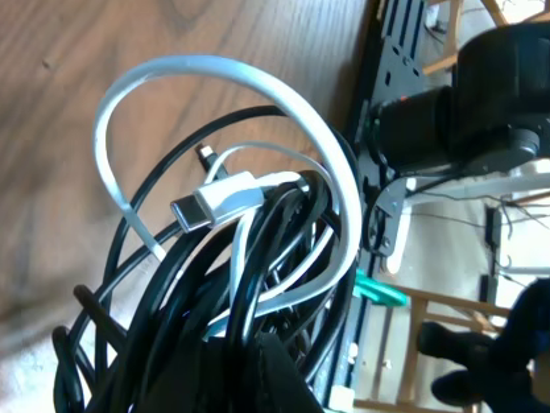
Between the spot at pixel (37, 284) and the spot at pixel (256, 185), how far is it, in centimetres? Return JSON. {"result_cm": 17.0}
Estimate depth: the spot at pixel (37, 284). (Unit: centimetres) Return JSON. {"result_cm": 21.4}
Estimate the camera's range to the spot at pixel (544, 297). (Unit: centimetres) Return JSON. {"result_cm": 104.1}
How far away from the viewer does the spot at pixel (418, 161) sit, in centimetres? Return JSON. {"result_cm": 34.7}
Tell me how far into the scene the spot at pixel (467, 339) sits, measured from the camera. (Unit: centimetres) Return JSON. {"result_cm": 127.0}
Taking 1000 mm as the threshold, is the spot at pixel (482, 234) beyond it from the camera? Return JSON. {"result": true}
